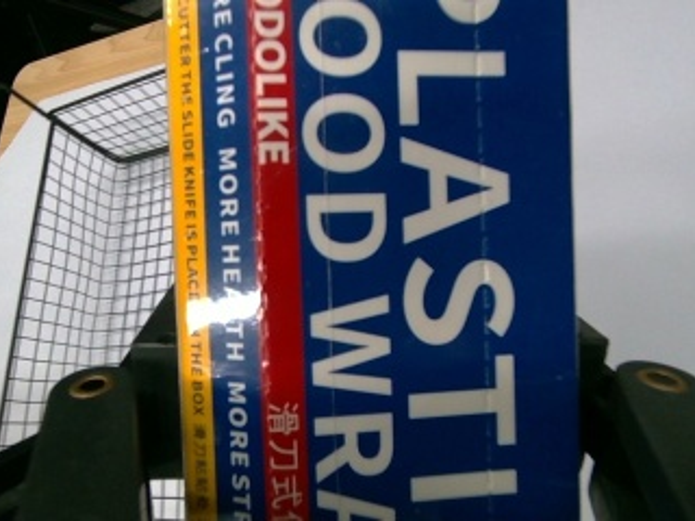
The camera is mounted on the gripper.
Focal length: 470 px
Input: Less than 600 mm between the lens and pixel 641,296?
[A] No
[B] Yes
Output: B
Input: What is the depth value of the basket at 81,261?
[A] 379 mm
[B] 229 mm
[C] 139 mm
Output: A
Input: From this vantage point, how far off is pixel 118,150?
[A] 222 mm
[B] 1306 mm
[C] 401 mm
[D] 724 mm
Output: C
